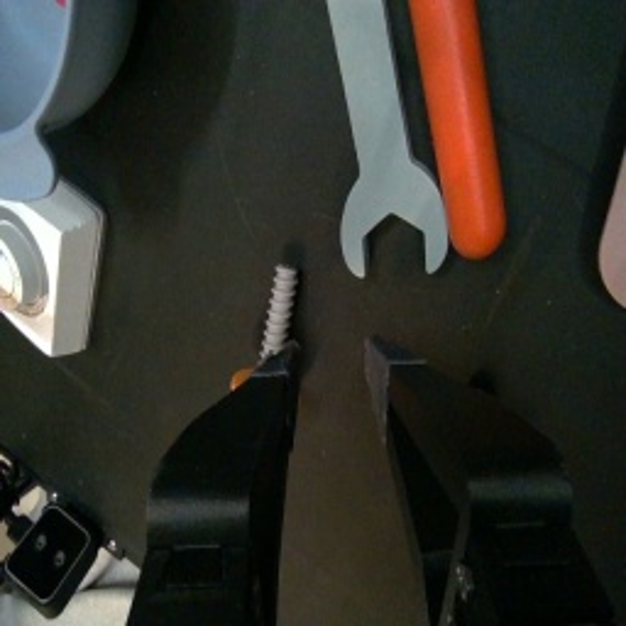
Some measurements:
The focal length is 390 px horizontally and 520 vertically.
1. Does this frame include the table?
yes
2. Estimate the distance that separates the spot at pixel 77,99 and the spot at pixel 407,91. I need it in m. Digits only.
0.135
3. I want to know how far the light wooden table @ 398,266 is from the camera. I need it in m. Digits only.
not found
